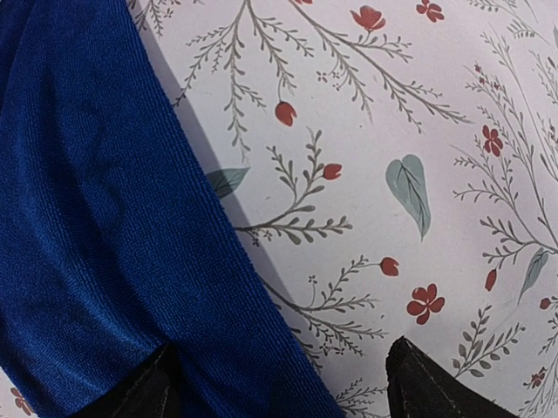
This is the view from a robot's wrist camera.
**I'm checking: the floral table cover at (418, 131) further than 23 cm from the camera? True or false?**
false

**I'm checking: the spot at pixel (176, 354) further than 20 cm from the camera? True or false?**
false

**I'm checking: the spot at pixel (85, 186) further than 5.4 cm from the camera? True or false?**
true

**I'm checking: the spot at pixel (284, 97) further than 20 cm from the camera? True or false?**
false

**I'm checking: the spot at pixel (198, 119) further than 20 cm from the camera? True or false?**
false

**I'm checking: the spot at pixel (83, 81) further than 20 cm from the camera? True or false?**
false

